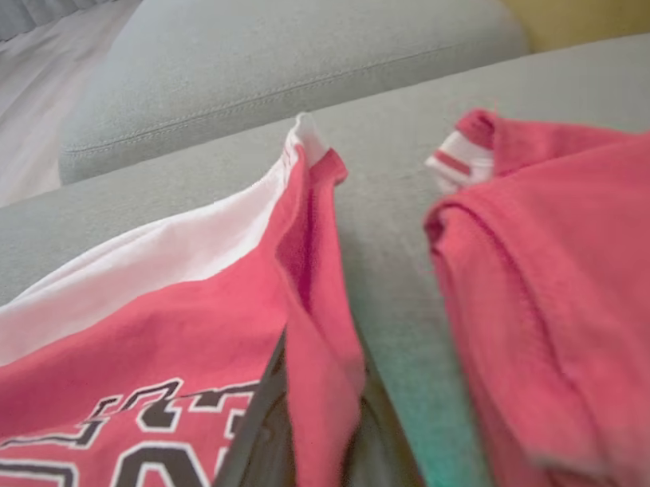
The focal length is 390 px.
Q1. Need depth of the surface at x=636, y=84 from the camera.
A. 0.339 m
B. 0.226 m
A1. B.

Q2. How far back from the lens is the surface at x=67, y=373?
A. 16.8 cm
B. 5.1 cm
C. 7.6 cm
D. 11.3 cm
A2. D.

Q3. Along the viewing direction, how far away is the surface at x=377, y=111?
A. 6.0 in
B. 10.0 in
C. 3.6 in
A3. B.

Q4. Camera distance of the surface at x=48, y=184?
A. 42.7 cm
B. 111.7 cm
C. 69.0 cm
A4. B.

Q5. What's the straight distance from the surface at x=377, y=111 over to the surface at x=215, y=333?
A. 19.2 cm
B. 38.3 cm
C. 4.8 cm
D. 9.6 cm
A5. A.

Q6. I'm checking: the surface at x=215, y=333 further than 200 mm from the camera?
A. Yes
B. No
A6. B.

